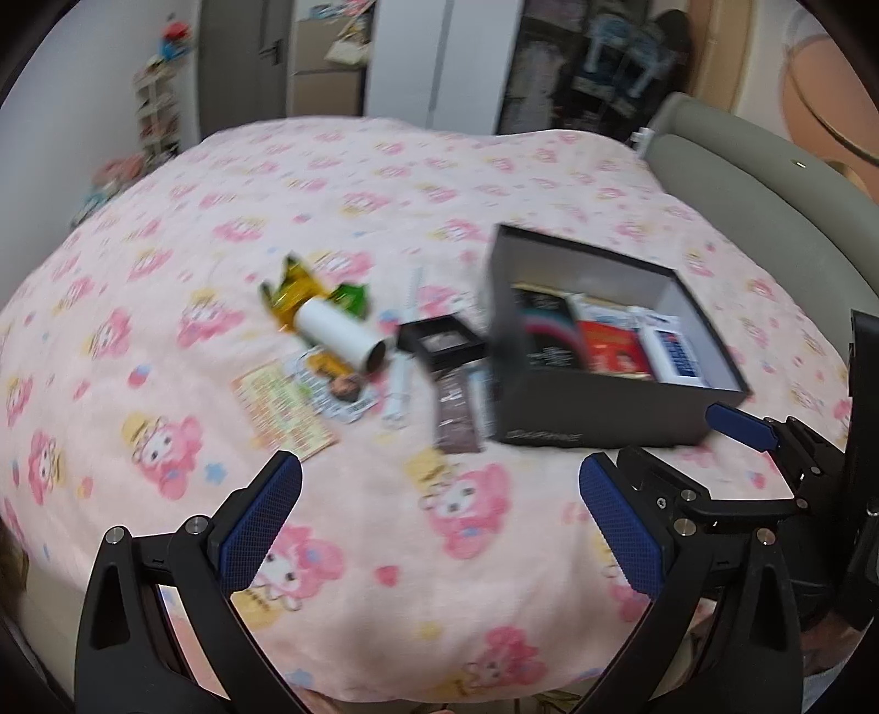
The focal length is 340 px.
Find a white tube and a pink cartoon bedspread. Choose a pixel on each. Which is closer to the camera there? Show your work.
White tube: pixel (318, 321), depth ≈ 32.8 cm
Pink cartoon bedspread: pixel (383, 591), depth ≈ 20.0 cm
Compare the depths: 20.0 < 32.8
Answer: pink cartoon bedspread
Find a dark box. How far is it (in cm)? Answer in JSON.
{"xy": [541, 405], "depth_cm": 26.6}
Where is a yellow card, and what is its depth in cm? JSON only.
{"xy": [285, 420], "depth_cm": 27.6}
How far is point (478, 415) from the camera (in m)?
0.320
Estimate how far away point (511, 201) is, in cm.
68.8
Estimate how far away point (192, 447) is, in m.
0.232
